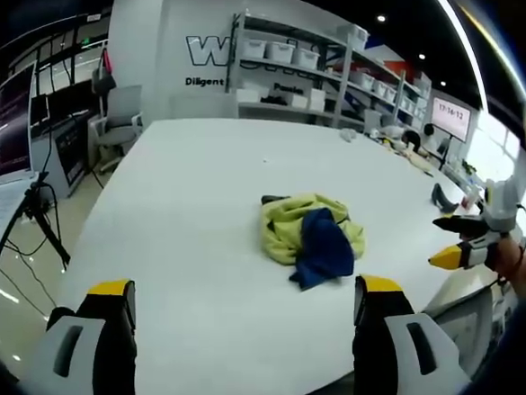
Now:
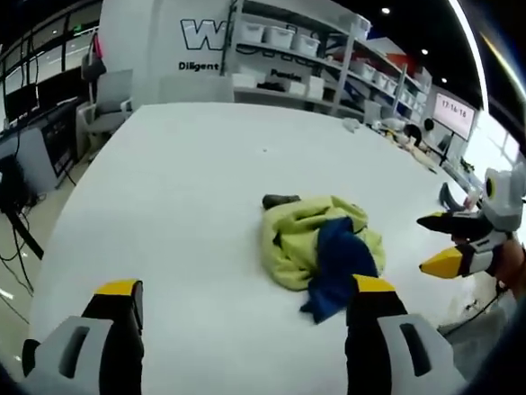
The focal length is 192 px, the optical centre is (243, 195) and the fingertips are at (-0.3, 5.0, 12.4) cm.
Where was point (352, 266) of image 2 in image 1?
[331, 248]
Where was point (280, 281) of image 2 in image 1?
[273, 256]
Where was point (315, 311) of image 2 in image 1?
[301, 280]
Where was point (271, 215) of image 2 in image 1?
[265, 208]
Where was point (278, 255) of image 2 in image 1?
[272, 236]
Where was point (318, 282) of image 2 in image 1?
[303, 258]
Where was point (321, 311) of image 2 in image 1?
[306, 281]
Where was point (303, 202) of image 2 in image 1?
[291, 198]
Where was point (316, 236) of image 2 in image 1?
[300, 222]
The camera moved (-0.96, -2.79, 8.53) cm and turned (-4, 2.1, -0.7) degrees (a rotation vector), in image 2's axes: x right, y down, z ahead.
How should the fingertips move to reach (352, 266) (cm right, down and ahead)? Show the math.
Match in image 1: (331, 248)
Lens distortion: too large to triangulate
Depth ≈ 20.4 cm
Right of the camera ≈ 13.9 cm
Down from the camera ≈ 9.1 cm
From the fingertips = (right, down, depth) − fingertips = (13.9, 9.1, 20.4) − (-0.3, 5.0, 12.4) = (14.2, 4.1, 8.0) cm
Between the fingers? no
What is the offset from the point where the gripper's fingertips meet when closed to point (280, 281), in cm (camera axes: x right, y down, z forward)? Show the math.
Match in image 1: (273, 256)
Lens distortion: too large to triangulate
Depth ≈ 22.2 cm
Right of the camera ≈ 4.6 cm
Down from the camera ≈ 10.8 cm
From the fingertips = (right, down, depth) − fingertips = (4.6, 10.8, 22.2) − (-0.3, 5.0, 12.4) = (4.9, 5.8, 9.8) cm
Between the fingers? no
